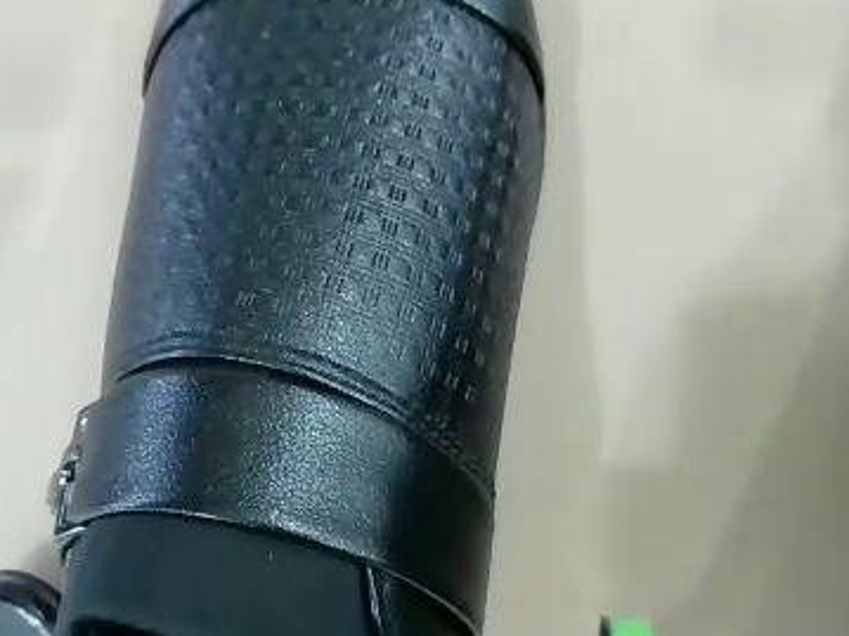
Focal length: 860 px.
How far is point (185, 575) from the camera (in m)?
0.104
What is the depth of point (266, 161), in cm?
11.8
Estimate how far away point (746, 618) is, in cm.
18.7
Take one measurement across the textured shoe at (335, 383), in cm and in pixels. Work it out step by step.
True span ≈ 6.1 cm
Edges: (106, 357), (503, 403)
Span in pixels = √((503 − 106)² + (403 − 357)²) = 400 px
